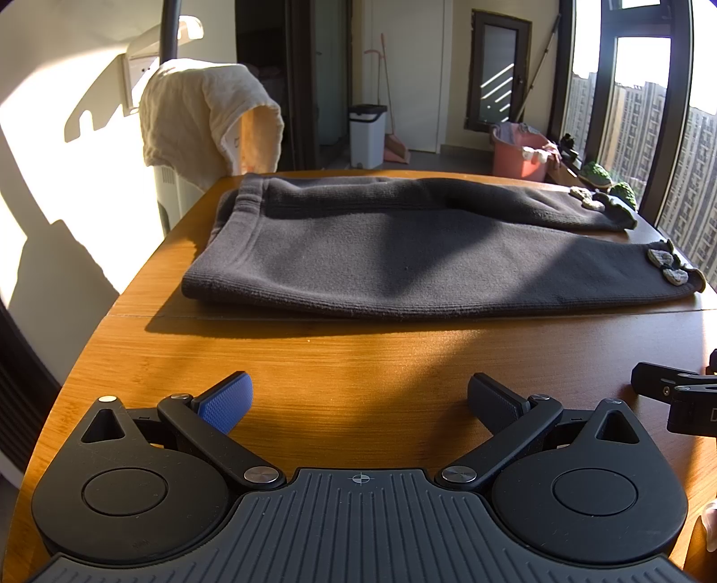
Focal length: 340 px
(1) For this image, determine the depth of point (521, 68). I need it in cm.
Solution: 174.9 cm
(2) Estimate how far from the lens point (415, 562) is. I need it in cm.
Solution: 3.9 cm
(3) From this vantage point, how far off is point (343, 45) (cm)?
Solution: 182.3 cm
